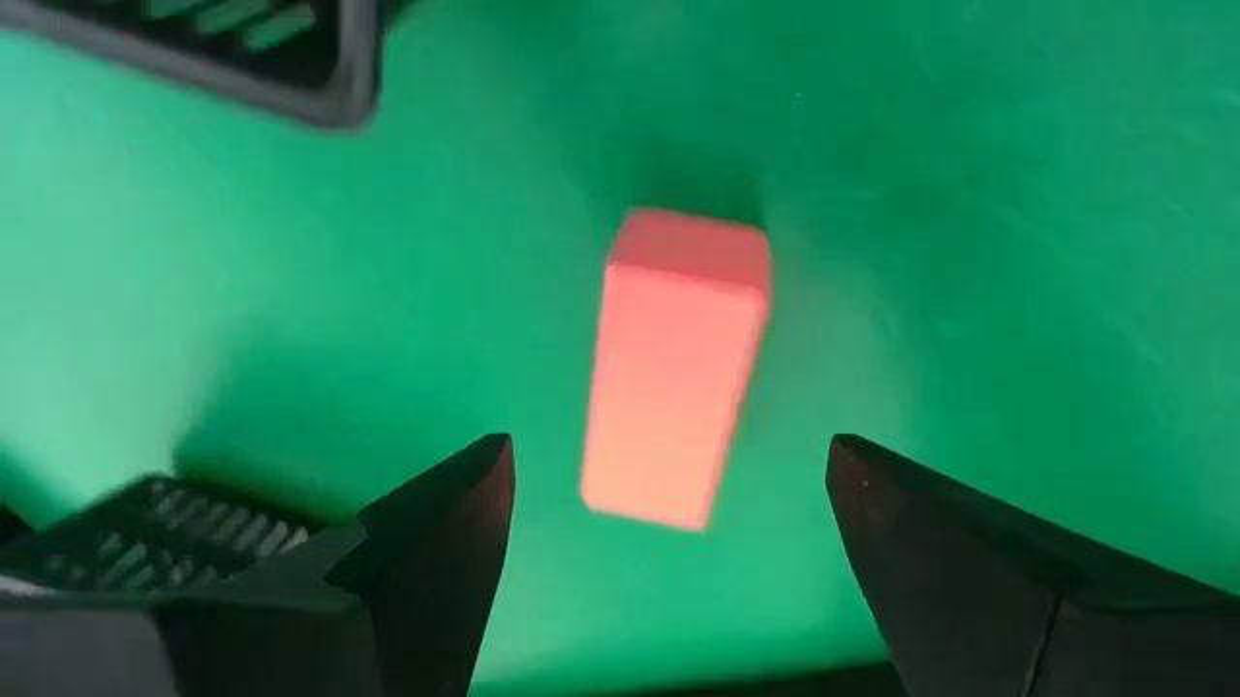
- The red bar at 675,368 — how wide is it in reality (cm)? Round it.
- approx. 3 centimeters
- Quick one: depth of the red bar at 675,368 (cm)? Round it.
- approx. 13 centimeters
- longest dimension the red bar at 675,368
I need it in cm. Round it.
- approx. 7 centimeters
